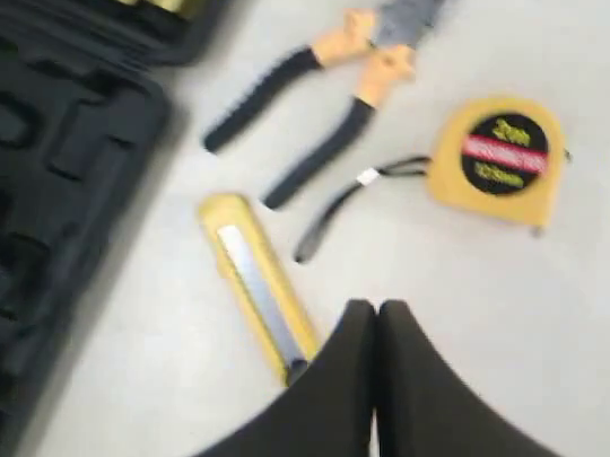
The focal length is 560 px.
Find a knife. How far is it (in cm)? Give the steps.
Location: (258, 281)
Edges: (236, 297), (283, 273)
Apparent span = √((283 − 236)² + (297 − 273)²) = 53 px
Physical span ≈ 2.5 cm
Depth = focal length × physical span / apparent span = 560 × 2.5 / 53 = 26.4 cm
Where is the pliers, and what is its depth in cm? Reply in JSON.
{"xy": [383, 71], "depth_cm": 25.7}
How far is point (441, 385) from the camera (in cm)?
8.1
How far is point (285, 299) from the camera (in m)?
0.265
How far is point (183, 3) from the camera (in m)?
0.252
